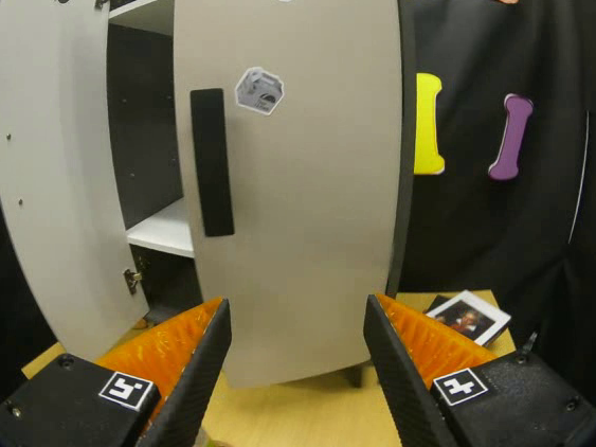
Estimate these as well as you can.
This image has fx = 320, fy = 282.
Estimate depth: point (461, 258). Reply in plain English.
In this image, the depth of point (461, 258) is roughly 90 centimeters.
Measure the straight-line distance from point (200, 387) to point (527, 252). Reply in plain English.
Between point (200, 387) and point (527, 252), the distance is 107 centimeters.
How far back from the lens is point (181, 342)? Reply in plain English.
From the viewpoint of this photo, point (181, 342) is 11 centimeters away.
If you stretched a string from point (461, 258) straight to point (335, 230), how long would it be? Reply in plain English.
A straight line from point (461, 258) to point (335, 230) would be 71 centimeters long.
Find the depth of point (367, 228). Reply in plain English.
The camera is separated from point (367, 228) by 38 centimeters.
